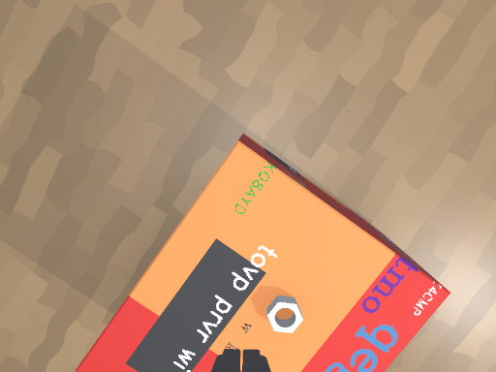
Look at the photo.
Relative to my fingers, the nut is on my right.
Along the gripper's pointing direction, the nut lies ahead of the fingertips by 1.5 inches.
I can touch the box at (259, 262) with my fingertips by moving 0.3 inches right, 0.7 inches up and 1.6 inches forward.
To aim the arm at point (344, 365), jog it 1.7 inches right and 1.1 inches down.
The distance from the fingertips to point (119, 326) is 2.7 inches.
For the fingers to line up with point (142, 195), the hand should shift 2.6 inches left.
